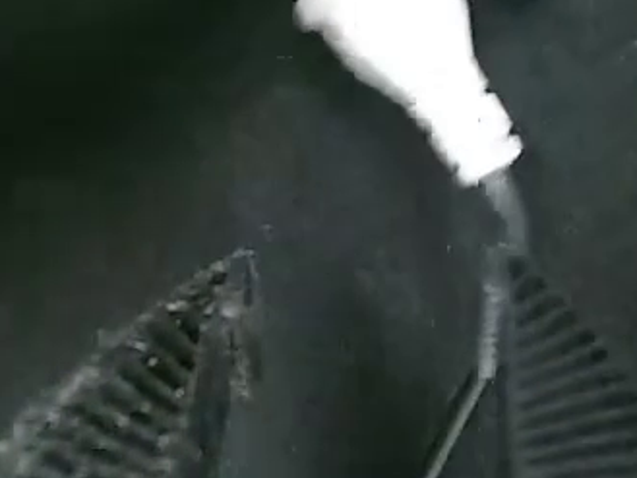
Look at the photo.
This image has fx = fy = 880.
Input: In three-dimensional space, how far apart are the spot at pixel (x=525, y=204) and the spot at pixel (x=91, y=155)?
Output: 74mm
Input: How far from the camera would you say the spot at pixel (x=130, y=300) is?
Output: 149mm
Input: The spot at pixel (x=632, y=310) is how far from the camera?
Output: 159mm
Input: Determine whether the spot at pixel (x=91, y=155) is positioned at a distance of less than 300mm from the camera.
Output: yes
Input: Can you estimate how far the spot at pixel (x=457, y=384) is from the spot at pixel (x=2, y=120)?
Output: 89mm
Input: Estimate the true distance between the spot at pixel (x=130, y=300) and the spot at pixel (x=506, y=202).
Output: 66mm
